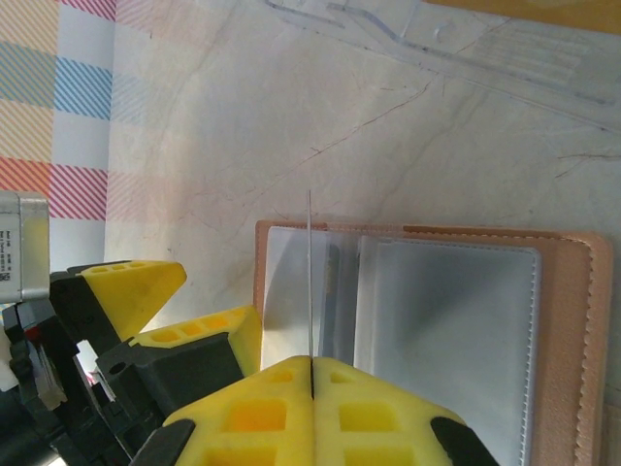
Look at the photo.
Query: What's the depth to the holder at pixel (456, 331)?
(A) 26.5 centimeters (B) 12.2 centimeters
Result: (B) 12.2 centimeters
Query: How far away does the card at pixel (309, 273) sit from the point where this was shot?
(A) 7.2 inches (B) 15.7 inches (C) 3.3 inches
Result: (A) 7.2 inches
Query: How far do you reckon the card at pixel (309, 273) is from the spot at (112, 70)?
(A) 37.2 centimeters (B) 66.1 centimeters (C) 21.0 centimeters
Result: (B) 66.1 centimeters
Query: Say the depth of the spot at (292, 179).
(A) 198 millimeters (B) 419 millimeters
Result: (A) 198 millimeters
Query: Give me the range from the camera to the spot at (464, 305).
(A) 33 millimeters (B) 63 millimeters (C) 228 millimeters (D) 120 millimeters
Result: (D) 120 millimeters
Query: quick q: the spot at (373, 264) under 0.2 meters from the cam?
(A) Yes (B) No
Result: (A) Yes
